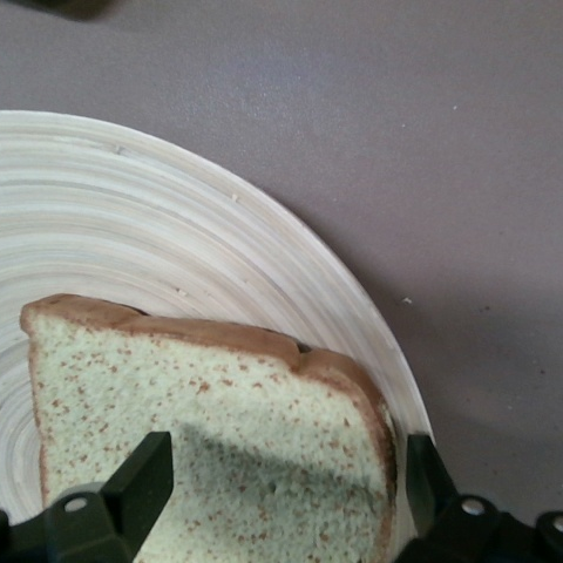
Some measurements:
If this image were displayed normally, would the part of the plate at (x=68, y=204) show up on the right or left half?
left
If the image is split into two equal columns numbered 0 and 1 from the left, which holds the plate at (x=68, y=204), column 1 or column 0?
column 0
